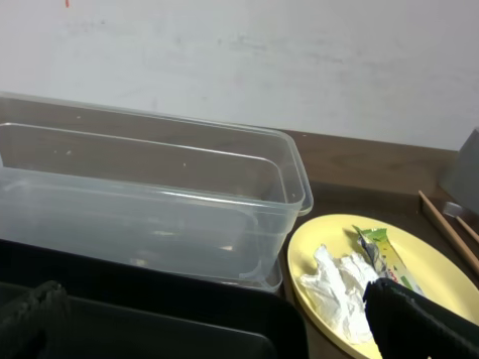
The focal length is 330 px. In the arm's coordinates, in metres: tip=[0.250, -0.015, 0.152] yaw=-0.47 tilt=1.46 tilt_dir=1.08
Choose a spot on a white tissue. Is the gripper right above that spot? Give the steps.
White tissue: at (337, 285)
Going straight down, the gripper lands: below the picture
Error right in the picture ≈ 0.126 m
Error up in the picture ≈ 0.125 m
Picture right, in the arm's axes = (cos(yaw), sin(yaw)) = (cos(-0.47), sin(-0.47)) = (0.892, -0.453)
Picture up, in the arm's axes = (-sin(yaw), cos(yaw)) = (0.453, 0.892)
Move = error right · picture right + error up · picture up = 0.126 · (0.892, -0.453) + 0.125 · (0.453, 0.892) = (0.169, 0.054) m
Goal = tip + move = (0.250, -0.015) + (0.169, 0.054) = (0.419, 0.039) m
Length of the move = √(0.169² + 0.054²) = 0.177 m
Lined up (within 0.02 m)? 0.177 ≥ 0.02, so no
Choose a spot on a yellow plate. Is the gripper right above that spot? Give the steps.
Yellow plate: at (449, 288)
Going straight down, the gripper lands: below the picture
Error right in the picture ≈ 0.261 m
Error up in the picture ≈ 0.154 m
Picture right, in the arm's axes = (cos(yaw), sin(yaw)) = (cos(-0.47), sin(-0.47)) = (0.892, -0.453)
Picture up, in the arm's axes = (-sin(yaw), cos(yaw)) = (0.453, 0.892)
Move = error right · picture right + error up · picture up = 0.261 · (0.892, -0.453) + 0.154 · (0.453, 0.892) = (0.303, 0.019) m
Goal = tip + move = (0.250, -0.015) + (0.303, 0.019) = (0.553, 0.004) m
Length of the move = √(0.303² + 0.019²) = 0.304 m
Lined up (within 0.02 m)? 0.304 ≥ 0.02, so no
